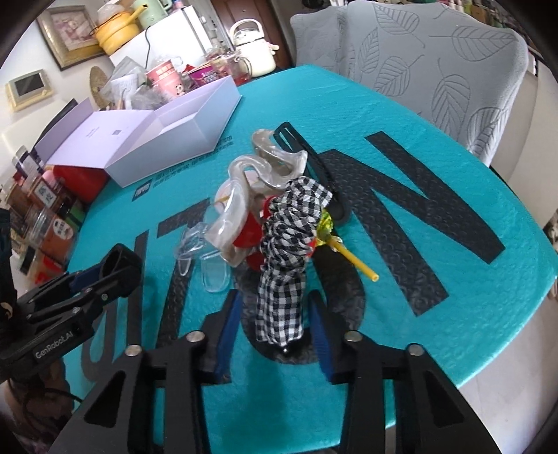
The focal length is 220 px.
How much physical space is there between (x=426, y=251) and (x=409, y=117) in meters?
0.176

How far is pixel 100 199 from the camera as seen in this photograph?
0.364 m

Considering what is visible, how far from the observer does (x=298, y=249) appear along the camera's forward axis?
9.9cm

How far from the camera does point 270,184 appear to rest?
0.138 metres

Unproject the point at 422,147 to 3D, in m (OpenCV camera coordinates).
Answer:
(0.144, -0.088, 0.159)

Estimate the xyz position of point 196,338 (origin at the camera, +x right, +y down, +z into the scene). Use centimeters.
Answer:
(-3.0, 3.9, 7.4)

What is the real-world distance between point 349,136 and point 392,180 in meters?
0.081

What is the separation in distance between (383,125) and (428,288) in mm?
186

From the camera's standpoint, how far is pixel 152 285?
0.571 ft

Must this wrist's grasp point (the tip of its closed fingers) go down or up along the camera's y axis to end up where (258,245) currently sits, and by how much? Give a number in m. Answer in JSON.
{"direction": "up", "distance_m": 0.032}

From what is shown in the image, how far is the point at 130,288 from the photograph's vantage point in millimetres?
143

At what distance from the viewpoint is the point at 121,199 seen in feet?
0.999

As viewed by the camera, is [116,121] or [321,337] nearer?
[321,337]

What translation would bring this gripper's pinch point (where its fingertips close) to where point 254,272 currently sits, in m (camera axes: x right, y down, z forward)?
(-0.015, -0.012, 0.021)

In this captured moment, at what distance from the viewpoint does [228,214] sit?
12.7 centimetres

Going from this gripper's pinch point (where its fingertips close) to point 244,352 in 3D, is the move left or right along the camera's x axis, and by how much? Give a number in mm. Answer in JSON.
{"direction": "left", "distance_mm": 20}

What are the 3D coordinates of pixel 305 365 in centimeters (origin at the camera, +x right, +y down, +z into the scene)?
(1.8, 7.1, 10.4)

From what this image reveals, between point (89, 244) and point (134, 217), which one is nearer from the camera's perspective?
point (134, 217)

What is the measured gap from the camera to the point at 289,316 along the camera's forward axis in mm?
102

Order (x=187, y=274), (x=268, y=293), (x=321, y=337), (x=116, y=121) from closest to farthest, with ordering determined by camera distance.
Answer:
(x=321, y=337) → (x=268, y=293) → (x=187, y=274) → (x=116, y=121)

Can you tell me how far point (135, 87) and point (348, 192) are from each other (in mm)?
758

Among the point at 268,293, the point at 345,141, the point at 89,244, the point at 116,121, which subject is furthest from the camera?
the point at 116,121

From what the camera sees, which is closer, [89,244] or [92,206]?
[89,244]

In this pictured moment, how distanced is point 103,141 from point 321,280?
496 millimetres

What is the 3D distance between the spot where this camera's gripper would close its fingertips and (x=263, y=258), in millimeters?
26

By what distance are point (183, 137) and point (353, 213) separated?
0.240 meters

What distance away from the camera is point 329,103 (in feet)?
0.838
